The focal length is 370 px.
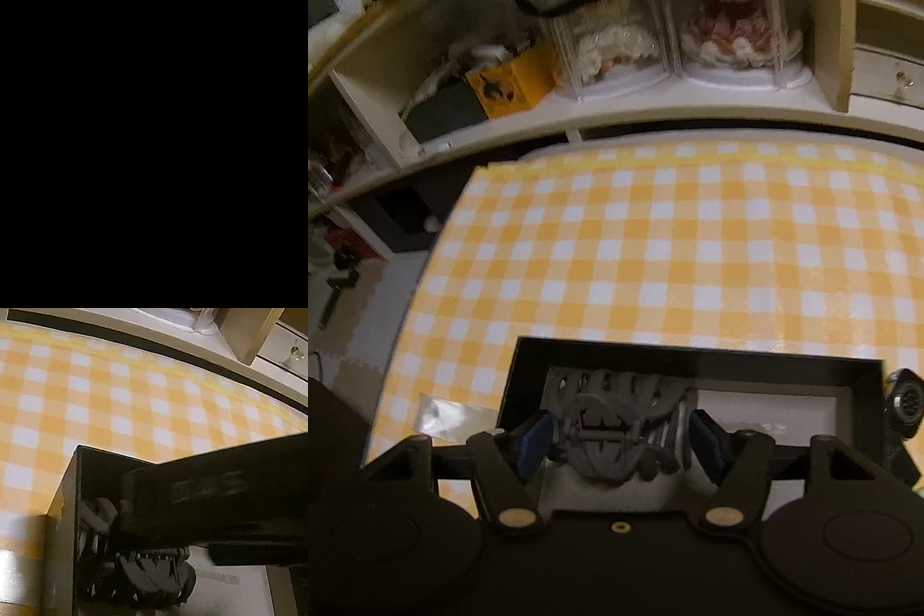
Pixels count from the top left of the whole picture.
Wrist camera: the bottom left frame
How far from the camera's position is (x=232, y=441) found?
1.252 feet

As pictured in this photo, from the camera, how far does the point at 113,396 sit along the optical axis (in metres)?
0.342

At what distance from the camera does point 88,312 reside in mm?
466

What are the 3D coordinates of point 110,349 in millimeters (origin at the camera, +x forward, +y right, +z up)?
(392, -41, 124)

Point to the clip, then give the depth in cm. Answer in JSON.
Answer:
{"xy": [140, 574], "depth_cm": 19.4}

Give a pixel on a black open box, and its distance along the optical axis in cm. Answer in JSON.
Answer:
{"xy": [73, 524], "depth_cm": 16.0}

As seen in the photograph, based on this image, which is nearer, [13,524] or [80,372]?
[13,524]

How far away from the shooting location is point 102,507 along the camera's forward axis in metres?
0.211

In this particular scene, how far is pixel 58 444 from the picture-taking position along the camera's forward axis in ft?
0.911

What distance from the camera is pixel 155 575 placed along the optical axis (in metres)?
0.199

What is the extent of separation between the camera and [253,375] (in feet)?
1.788

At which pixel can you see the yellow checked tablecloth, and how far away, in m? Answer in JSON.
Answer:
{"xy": [15, 414], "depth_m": 0.278}

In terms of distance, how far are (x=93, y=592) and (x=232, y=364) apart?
1.406 ft

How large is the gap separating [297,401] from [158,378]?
299 mm

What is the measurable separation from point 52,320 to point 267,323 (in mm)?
287

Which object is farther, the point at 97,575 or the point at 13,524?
the point at 13,524

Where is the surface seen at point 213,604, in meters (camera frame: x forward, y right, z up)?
(0.251, 0.045, -0.098)

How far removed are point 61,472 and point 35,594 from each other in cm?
9.6

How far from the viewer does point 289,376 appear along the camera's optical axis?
60.6cm

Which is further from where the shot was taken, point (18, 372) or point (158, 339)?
point (158, 339)
